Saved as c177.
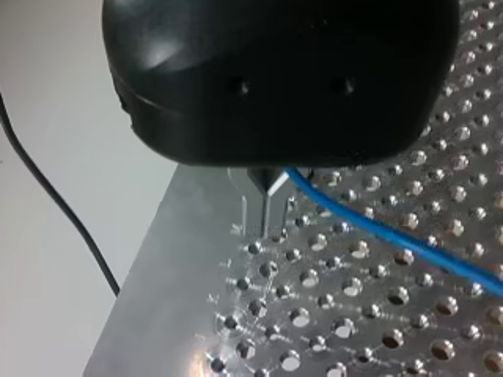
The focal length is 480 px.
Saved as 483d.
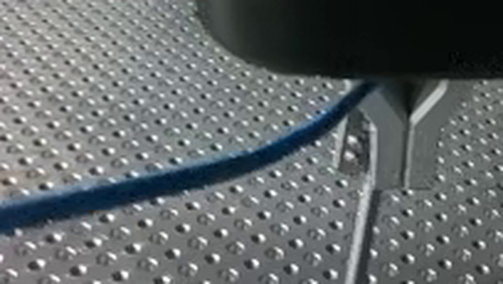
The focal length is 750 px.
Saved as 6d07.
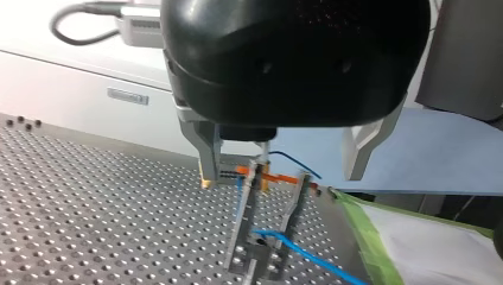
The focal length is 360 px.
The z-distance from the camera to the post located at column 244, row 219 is 18.4 centimetres.
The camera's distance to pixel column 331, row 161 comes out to 77.0 centimetres.
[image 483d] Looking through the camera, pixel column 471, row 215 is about 42.2 centimetres away.
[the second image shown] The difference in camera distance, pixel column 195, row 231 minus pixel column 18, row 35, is -17.8 centimetres.
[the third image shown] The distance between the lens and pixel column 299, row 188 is 18.5 centimetres.
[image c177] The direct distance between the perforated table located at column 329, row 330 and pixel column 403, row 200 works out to 7.8 centimetres.
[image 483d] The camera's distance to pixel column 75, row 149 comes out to 46.3 centimetres.
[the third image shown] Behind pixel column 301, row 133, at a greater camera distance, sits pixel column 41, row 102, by 18.0 centimetres.
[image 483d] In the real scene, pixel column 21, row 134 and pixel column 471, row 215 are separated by 27.1 centimetres, point to point.
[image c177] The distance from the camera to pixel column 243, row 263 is 24.0 centimetres.
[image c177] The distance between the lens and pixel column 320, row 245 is 24.2 centimetres.
